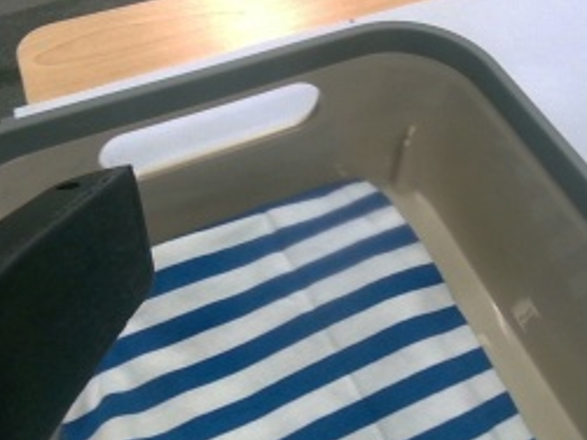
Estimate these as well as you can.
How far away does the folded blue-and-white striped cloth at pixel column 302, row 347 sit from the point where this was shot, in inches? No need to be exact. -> 7 in.
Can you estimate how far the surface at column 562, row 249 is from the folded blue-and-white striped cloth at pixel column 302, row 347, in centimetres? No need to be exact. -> 10 cm.
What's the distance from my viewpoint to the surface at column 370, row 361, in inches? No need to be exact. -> 7 in.
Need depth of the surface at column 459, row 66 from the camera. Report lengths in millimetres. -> 182 mm.
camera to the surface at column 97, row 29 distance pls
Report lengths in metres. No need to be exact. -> 0.37 m.
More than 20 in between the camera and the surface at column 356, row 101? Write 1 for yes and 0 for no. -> 0
